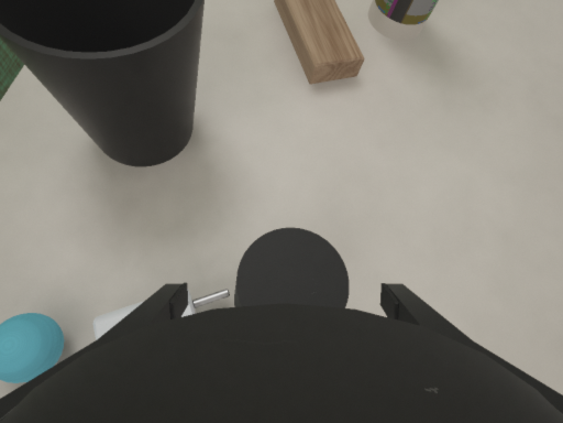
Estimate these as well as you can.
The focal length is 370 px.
Question: Test item: indicate whether the cup is located left or right of the gripper. Tell me briefly.
Answer: My answer: left.

Question: How far would the fingers have to move in a straight line to touch the ball? Use centimeters. Tell me briefly.
Answer: 11.1 cm away.

Question: In your own frame, how far and which ways do you need to move to touch the block? Use centimeters. Reply in plain English.
Answer: About 2.5 cm to the right, 12.5 cm up and 14.7 cm forward.

Question: I need to line up with the cylinder. How far sideways? Use centimeters. Answer in a sentence.
Answer: I'd say 0.4 cm to the right.

Question: Gripper-to-surface at x=386, y=159 alignment offset, please. Use centimeters. Answer in a sentence.
Answer: Slide 6.9 cm to the right and 4.3 cm up.

Question: What is the distance that the fingertips are from the surface at x=208, y=246? Use centimeters. Tell me briefly.
Answer: About 8.6 cm.

Question: Gripper aimed at the surface at x=330, y=275, within 1 cm?
Answer: no

